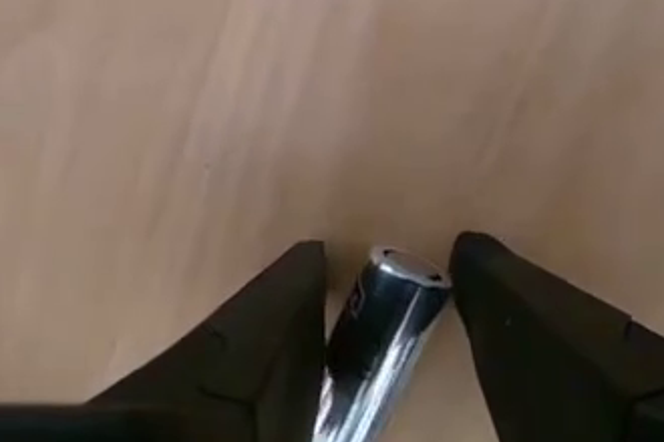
What's the fingertip-to-target distance if the target is the silvery battery at x=383, y=332 (metres)? Answer in JSON.
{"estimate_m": 0.025}
